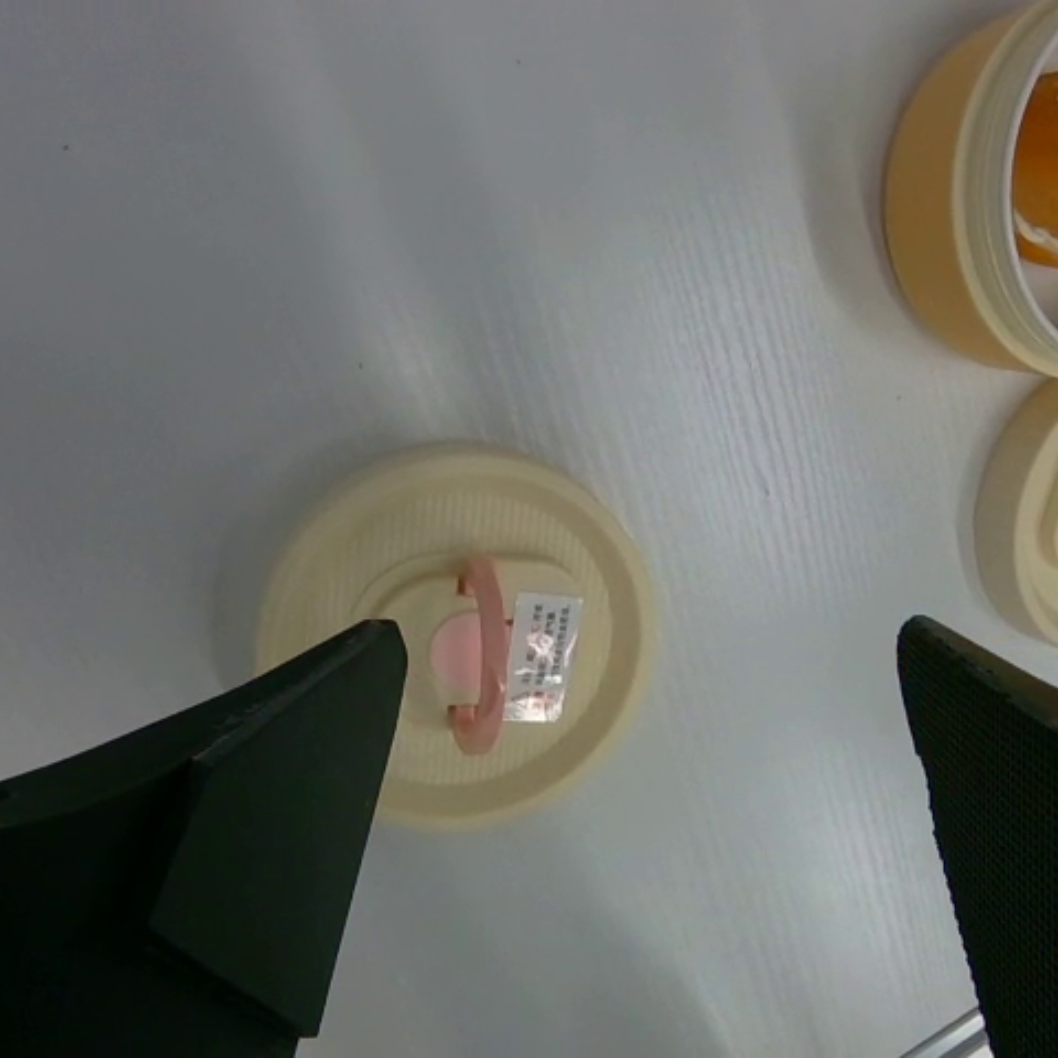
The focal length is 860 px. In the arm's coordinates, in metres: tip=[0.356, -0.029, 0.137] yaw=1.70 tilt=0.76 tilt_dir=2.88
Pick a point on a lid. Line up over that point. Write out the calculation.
Lid: at (477, 549)
Spot straight below the gripper: (522, 534)
Error right in the image: about -0.014 m
Error up in the image: about -0.003 m
Image right, in the arm's axes = (cos(yaw), sin(yaw)) = (cos(1.70), sin(1.70)) = (-0.129, 0.992)
Image up, in the arm's axes = (-sin(yaw), cos(yaw)) = (-0.992, -0.129)
Move = error right * image right + error up * image up = -0.014 * (-0.129, 0.992) + (-0.003) * (-0.992, -0.129) = (0.005, -0.014) m
New position = tip + move = (0.356, -0.029) + (0.005, -0.014) = (0.361, -0.043) m
Length of the move = sqrt(0.005^2 + (-0.014)^2) = 0.015 m
Lined up before the move (within 0.02 m)? 0.015 < 0.02, so yes
